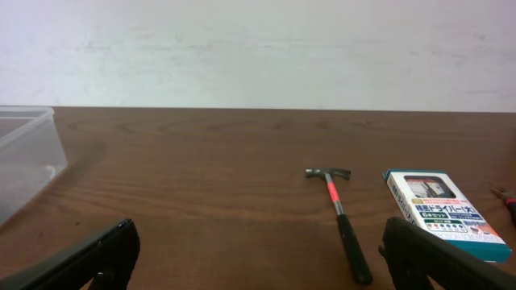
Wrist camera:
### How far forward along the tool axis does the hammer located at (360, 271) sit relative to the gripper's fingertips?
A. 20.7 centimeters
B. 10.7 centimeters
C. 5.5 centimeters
B

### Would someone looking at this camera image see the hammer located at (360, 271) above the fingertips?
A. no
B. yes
A

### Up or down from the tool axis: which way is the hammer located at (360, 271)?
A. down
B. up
A

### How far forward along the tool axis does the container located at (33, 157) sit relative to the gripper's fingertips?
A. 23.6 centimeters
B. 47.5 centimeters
A

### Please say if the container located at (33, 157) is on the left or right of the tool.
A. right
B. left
B

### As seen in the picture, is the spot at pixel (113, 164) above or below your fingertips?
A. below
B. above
B

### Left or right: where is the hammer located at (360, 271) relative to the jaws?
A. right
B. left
A

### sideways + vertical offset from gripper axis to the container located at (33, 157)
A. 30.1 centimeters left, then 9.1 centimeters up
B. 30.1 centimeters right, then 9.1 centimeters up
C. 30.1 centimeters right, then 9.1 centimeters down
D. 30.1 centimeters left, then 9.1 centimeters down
D

